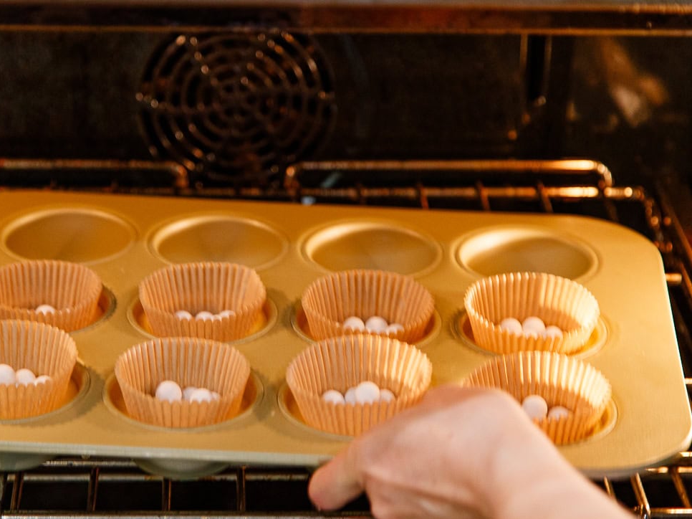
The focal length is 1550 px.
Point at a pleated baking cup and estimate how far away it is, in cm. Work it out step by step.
Pixel: (353, 370)
Endpoints: (289, 389), (430, 367)
Apparent size = sqrt((430 - 289)^2 + (389 - 367)^2) = 143 px
Real size: about 6.8 cm
Distance from the camera = focal length * real size / apparent size = 1550 * 6.8 / 143 = 73.7 cm
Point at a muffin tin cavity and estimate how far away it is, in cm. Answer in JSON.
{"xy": [67, 402], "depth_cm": 72.1}
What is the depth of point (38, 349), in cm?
75.1
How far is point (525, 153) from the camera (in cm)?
91.4
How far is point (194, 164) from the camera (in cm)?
91.1
